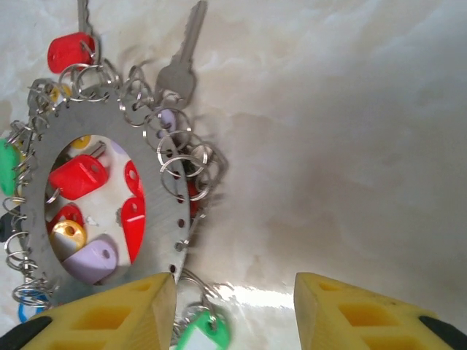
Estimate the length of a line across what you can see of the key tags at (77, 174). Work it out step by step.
Real size ≈ 2.2 cm
Edge pixels: (68, 161), (89, 192)
Size in the image = √((89 − 68)² + (192 − 161)²) = 37 px
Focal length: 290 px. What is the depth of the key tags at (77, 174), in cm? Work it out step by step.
Distance from the camera = focal length × real size / size in the image = 290 × 2.2 / 37 = 17.2 cm
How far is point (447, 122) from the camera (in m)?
0.093
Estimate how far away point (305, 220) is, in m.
0.117
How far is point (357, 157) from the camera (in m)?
0.107
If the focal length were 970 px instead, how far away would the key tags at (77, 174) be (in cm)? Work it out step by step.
Distance from the camera = focal length × real size / size in the image = 970 × 2.2 / 37 = 57.7 cm
